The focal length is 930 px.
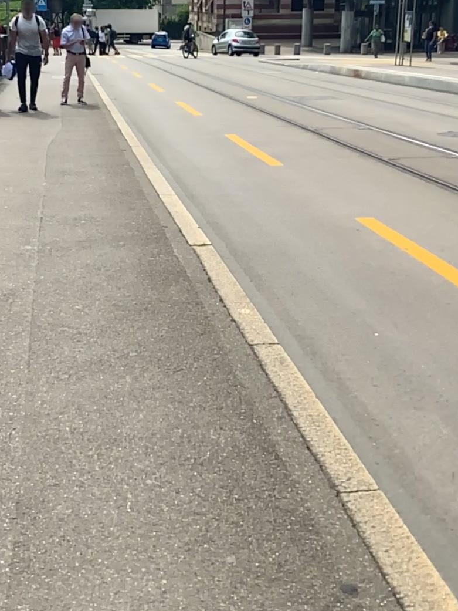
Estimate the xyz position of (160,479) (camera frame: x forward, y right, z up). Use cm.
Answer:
(308, -22, -56)

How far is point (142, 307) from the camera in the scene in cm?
484

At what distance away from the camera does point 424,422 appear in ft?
12.6

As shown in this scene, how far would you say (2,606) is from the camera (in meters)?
2.39

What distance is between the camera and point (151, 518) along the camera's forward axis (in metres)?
2.84

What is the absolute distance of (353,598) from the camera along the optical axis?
2505mm

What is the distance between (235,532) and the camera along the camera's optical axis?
2784mm

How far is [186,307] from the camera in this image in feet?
16.0

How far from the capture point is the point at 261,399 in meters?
3.75

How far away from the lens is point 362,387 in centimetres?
418
